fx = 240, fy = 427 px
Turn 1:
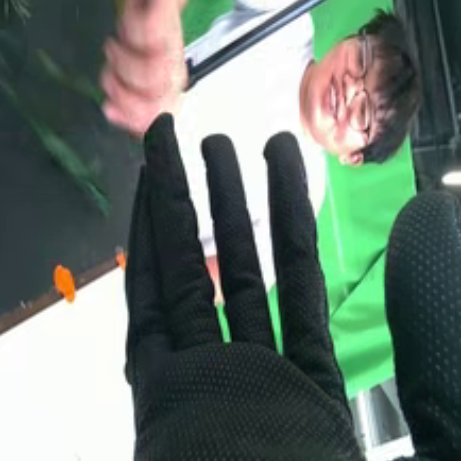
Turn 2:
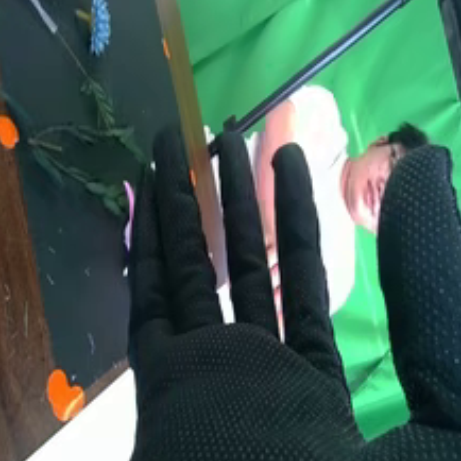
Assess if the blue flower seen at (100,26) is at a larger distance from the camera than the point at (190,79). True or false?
False.

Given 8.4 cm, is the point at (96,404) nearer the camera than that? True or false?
False.

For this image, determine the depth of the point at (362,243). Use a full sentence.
Seen from the camera, the point at (362,243) lies at a depth of 135 cm.

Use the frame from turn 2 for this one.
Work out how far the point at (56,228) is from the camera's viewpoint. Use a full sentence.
Relative to the camera, the point at (56,228) sits at a depth of 18 cm.

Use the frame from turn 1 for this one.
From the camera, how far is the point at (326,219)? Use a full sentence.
In camera coordinates, the point at (326,219) has a depth of 142 cm.

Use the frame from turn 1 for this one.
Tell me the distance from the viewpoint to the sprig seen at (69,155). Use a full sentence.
Seen from the camera, the sprig seen at (69,155) lies at a depth of 24 cm.

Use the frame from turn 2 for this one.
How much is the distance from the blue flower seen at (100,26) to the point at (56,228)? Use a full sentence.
Taking depth into account, the blue flower seen at (100,26) and the point at (56,228) are 14 cm apart.

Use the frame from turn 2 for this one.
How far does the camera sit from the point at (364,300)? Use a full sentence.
The depth of the point at (364,300) is 137 cm.

